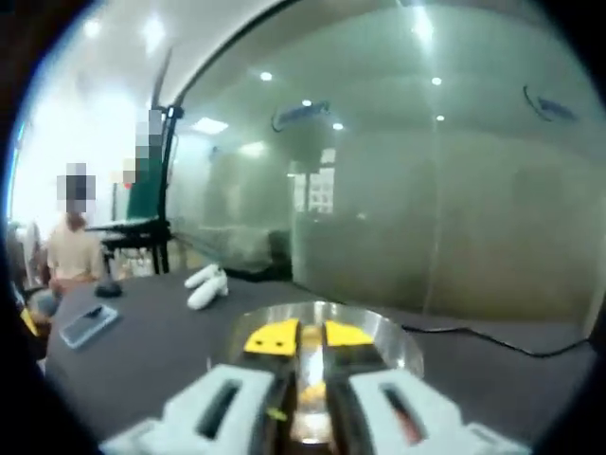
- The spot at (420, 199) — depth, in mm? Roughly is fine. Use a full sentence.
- In this image, the depth of the spot at (420, 199) is roughly 382 millimetres.
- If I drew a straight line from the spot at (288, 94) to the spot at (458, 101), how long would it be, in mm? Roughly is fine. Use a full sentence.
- The actual distance between the spot at (288, 94) and the spot at (458, 101) is close to 536 millimetres.
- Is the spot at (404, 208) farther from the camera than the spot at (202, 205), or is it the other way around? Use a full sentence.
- Out of the spot at (404, 208) and the spot at (202, 205), the one further from the camera is the spot at (202, 205).
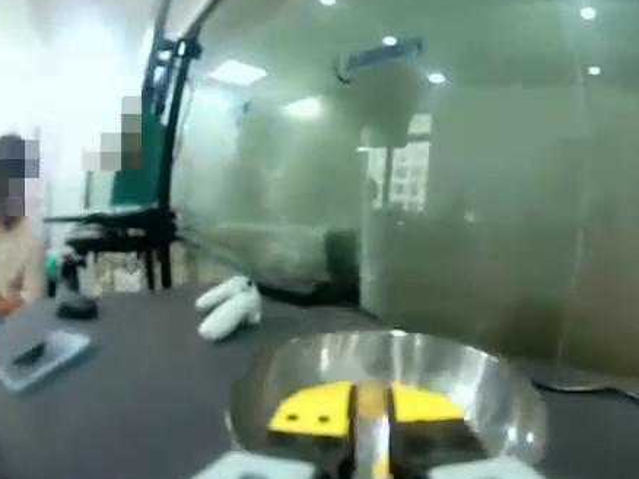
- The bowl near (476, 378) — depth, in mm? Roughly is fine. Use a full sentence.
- In this image, the depth of the bowl near (476, 378) is roughly 199 millimetres.
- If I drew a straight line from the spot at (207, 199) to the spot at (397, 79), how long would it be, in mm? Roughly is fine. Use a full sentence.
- The actual distance between the spot at (207, 199) and the spot at (397, 79) is close to 971 millimetres.
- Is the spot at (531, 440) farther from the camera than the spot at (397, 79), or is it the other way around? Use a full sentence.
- Out of the spot at (531, 440) and the spot at (397, 79), the one further from the camera is the spot at (397, 79).
